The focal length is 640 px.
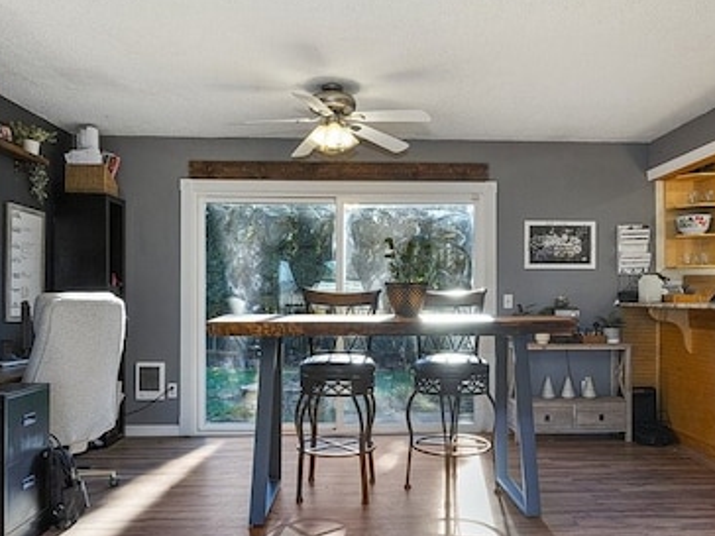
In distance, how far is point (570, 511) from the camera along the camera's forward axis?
9.95 feet

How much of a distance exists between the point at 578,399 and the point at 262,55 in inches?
128

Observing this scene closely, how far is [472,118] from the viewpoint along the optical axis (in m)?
4.54

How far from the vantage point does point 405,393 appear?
5.09 m

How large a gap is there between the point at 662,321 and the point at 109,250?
4.13 meters

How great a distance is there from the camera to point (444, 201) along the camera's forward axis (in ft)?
16.8

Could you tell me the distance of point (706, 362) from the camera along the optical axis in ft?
13.3

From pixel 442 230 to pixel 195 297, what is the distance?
203 cm

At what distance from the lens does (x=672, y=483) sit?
137 inches

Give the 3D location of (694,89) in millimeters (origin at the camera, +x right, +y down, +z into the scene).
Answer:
(2047, -1077, 3857)

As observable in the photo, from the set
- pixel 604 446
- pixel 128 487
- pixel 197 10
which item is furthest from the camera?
pixel 604 446

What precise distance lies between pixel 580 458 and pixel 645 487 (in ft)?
2.23

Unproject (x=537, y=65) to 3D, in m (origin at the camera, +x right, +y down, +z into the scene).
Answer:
(0.98, -1.09, 3.51)

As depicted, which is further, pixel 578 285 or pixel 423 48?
pixel 578 285

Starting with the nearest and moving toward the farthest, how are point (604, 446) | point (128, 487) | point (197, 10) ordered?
point (197, 10)
point (128, 487)
point (604, 446)

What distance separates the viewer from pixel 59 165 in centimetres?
491

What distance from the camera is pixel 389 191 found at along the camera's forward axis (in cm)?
508

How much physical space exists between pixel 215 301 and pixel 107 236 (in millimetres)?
940

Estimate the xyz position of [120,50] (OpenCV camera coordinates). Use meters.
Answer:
(-1.20, -1.10, 3.42)

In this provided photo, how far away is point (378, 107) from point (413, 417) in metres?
2.41

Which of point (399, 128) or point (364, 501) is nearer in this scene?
point (364, 501)

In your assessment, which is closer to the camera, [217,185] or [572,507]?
[572,507]

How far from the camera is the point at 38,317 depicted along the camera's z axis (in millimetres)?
3011
